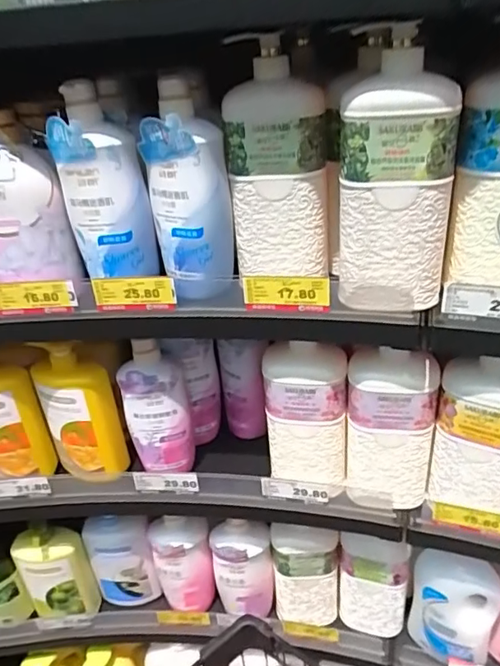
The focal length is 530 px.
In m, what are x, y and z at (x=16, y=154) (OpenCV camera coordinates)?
(-0.241, -0.185, 0.546)

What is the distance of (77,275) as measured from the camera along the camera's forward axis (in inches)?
24.00

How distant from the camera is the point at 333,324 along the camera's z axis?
0.55 meters

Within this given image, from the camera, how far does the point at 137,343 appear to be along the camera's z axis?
679 mm

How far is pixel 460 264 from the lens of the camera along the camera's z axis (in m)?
0.56

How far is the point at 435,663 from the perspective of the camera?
0.82m

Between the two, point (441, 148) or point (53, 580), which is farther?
point (53, 580)

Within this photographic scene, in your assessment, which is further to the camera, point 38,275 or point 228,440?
point 228,440

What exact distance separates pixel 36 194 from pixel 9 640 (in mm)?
793

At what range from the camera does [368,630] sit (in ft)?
2.90

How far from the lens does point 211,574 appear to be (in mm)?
871

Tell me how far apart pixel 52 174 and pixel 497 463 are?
0.58 metres

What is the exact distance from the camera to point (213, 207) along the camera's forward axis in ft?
1.86

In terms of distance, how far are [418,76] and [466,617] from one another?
2.410 feet

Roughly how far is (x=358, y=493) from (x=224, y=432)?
23.9 centimetres

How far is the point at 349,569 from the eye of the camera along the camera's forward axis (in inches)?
32.55

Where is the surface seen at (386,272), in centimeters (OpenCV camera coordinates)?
(13.8, -6.1, 53.4)

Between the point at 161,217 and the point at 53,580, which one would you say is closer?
the point at 161,217

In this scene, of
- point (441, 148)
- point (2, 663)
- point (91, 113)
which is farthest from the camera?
point (2, 663)

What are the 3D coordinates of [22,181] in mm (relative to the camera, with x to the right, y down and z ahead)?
(-240, -160, 557)

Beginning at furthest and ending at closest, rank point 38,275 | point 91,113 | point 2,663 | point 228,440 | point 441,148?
point 2,663
point 228,440
point 38,275
point 91,113
point 441,148

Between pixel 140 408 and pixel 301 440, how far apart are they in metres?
0.22

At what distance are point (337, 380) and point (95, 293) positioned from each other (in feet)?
0.99
